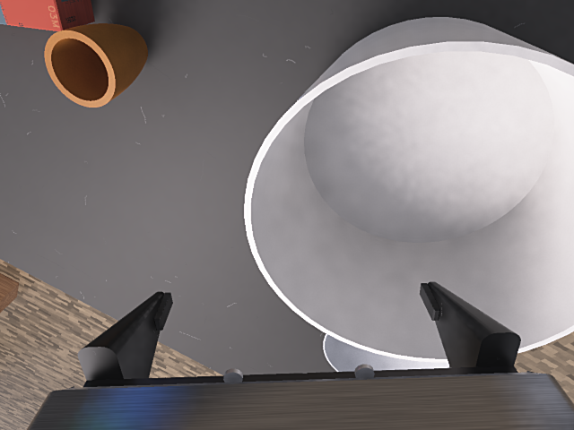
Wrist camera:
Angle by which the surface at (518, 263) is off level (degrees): 84°
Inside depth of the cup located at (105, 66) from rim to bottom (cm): 5 centimetres
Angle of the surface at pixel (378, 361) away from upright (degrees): 44°
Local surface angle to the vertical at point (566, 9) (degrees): 90°
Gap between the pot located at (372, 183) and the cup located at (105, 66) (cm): 10 centimetres
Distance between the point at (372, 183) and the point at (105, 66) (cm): 20 centimetres
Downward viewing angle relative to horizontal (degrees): 52°
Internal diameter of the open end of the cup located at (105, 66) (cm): 4 centimetres
